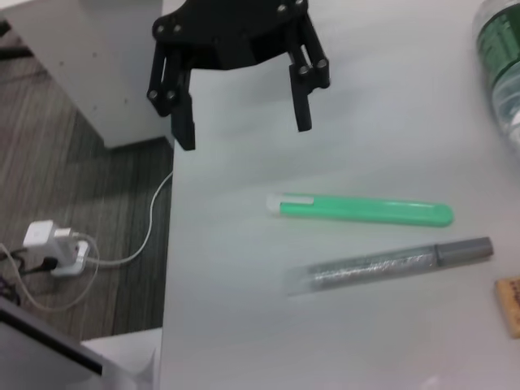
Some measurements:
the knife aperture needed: 0.7 in
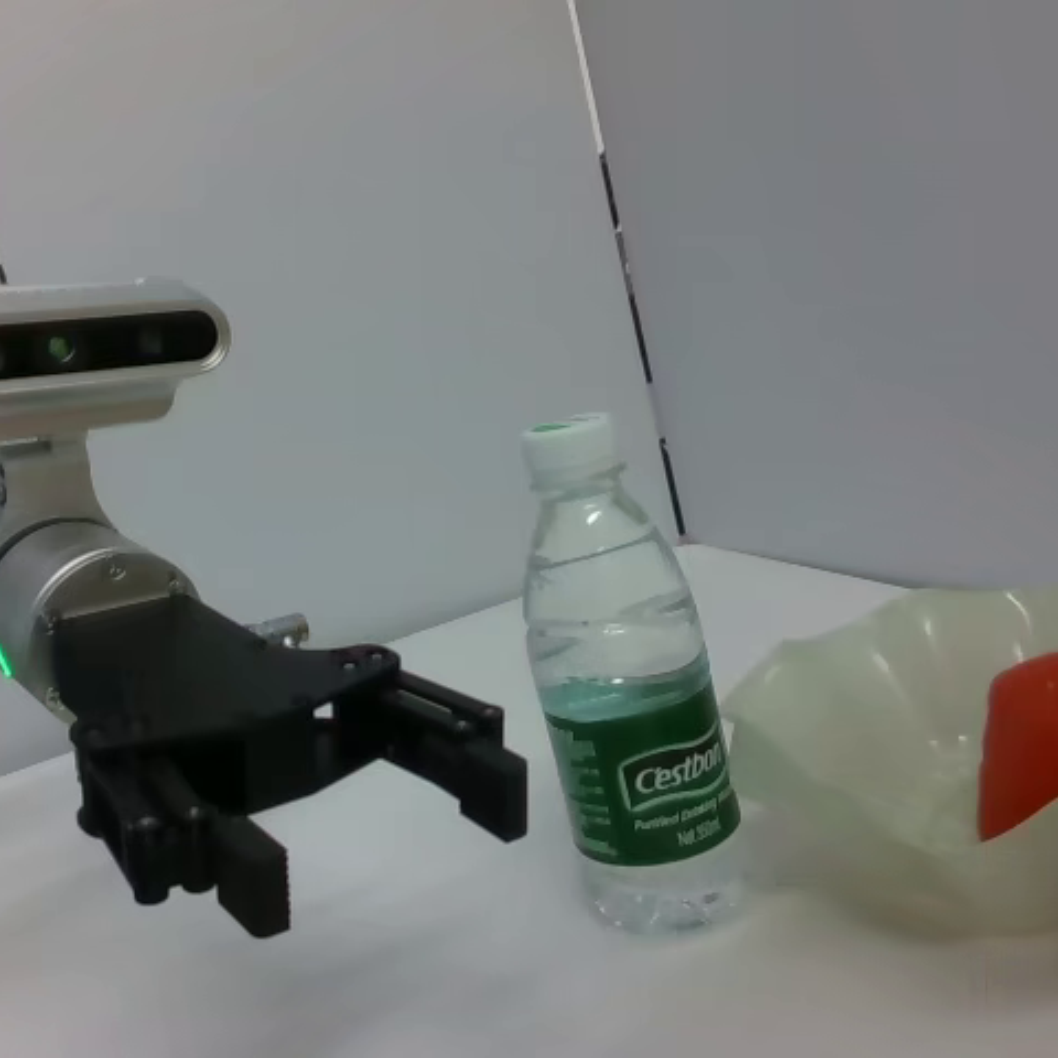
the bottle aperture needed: 2.3 in
